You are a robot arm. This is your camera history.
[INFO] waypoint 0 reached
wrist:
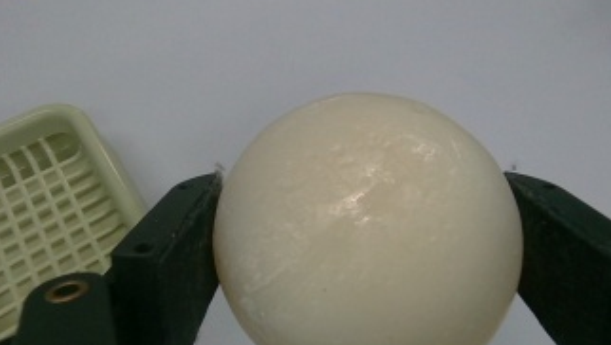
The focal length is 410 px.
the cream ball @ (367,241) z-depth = 7 cm
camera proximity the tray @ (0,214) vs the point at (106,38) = the tray @ (0,214)
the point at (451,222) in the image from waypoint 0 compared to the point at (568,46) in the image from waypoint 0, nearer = the point at (451,222) in the image from waypoint 0
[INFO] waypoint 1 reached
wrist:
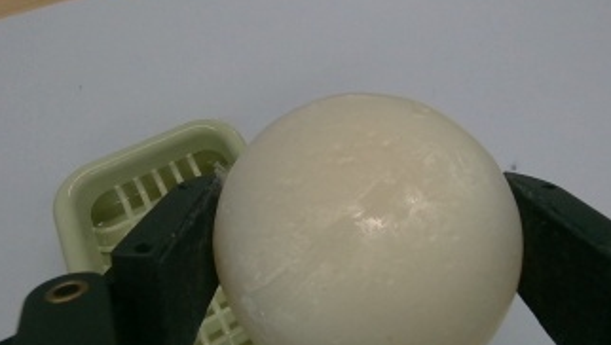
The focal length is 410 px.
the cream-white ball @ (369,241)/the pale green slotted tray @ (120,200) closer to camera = the cream-white ball
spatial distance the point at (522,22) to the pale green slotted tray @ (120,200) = 28 cm
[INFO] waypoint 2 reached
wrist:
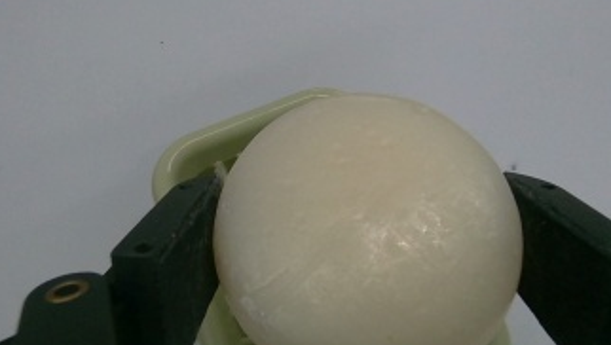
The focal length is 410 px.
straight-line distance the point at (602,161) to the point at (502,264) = 15 cm
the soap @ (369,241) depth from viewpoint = 7 cm
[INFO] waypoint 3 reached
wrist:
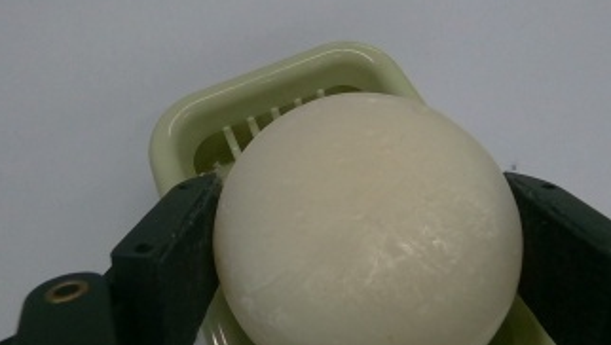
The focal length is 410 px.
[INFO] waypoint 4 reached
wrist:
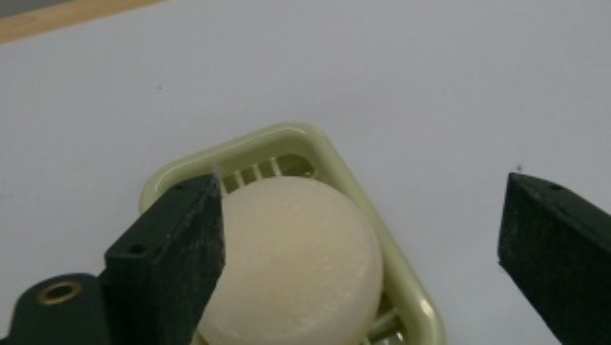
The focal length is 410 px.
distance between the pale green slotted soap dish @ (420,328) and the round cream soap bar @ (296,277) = 5 cm
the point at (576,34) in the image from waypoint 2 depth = 22 cm
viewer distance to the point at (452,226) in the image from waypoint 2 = 7 cm
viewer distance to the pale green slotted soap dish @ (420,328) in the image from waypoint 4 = 14 cm
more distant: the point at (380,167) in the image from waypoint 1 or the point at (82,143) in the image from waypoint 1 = the point at (82,143) in the image from waypoint 1
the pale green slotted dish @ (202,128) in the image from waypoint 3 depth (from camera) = 14 cm
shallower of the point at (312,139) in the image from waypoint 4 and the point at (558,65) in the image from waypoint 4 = the point at (312,139) in the image from waypoint 4
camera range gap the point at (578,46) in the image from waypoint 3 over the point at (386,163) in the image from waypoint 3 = 10 cm
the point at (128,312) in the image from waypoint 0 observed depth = 7 cm
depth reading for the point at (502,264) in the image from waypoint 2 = 8 cm
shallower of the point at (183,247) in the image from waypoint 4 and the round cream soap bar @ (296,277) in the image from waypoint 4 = the point at (183,247) in the image from waypoint 4
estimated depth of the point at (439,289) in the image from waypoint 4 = 17 cm
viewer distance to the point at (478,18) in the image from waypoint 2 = 23 cm
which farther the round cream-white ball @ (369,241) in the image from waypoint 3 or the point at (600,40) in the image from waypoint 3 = the point at (600,40) in the image from waypoint 3
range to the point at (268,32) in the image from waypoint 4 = 28 cm
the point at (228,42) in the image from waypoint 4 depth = 27 cm
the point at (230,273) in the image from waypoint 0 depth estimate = 8 cm
